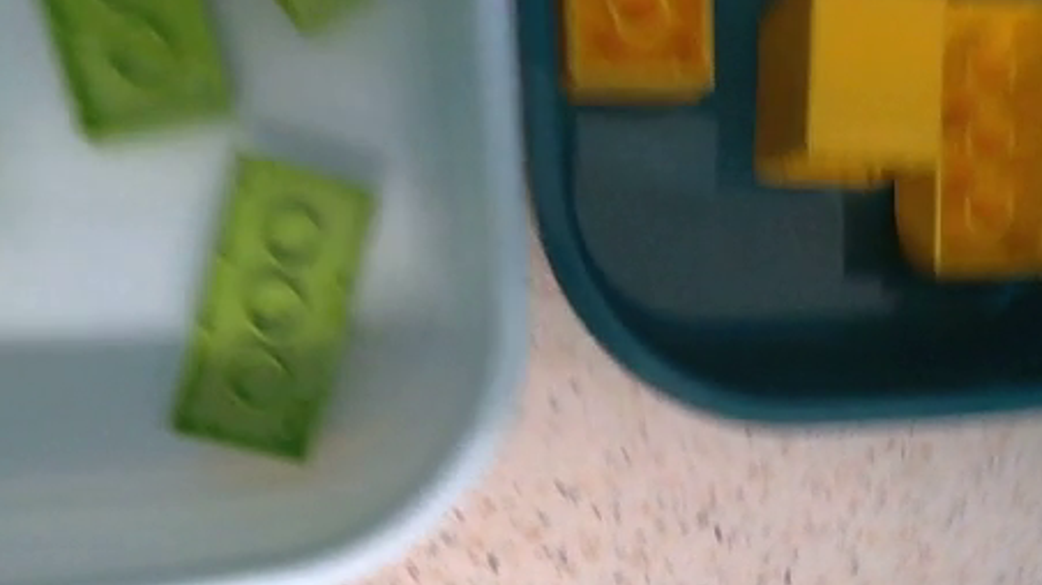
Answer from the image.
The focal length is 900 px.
Input: Which side edge, left or right, could the orange-yellow brick located at column 973, row 217 reach only after the longer sideways trip?
1: left
2: right
Output: 1
Input: If this photo were printed as a transparency, would the white tray located at column 17, row 494 appear on the right or left when viewed face-up?
1: left
2: right
Output: 1
Input: Poking the dark teal tray located at column 759, row 302 so it moves away from the image's vertical centre line: left or right side?
1: left
2: right
Output: 1
